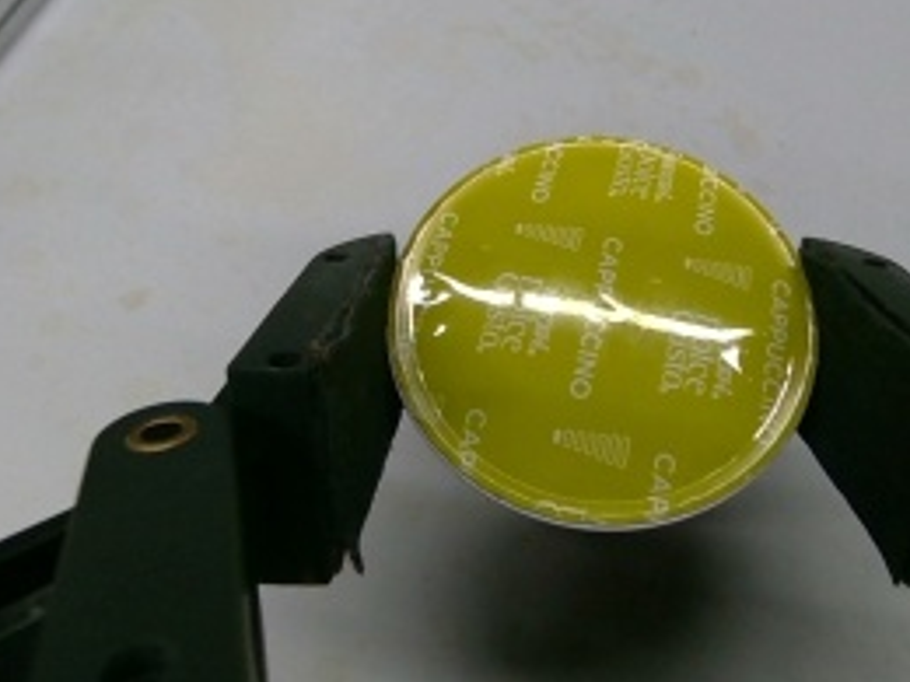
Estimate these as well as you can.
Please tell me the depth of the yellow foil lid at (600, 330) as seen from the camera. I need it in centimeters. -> Roughly 8.1 centimeters from the viewpoint.
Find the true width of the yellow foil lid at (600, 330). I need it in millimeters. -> I'd put it at 46 millimeters.
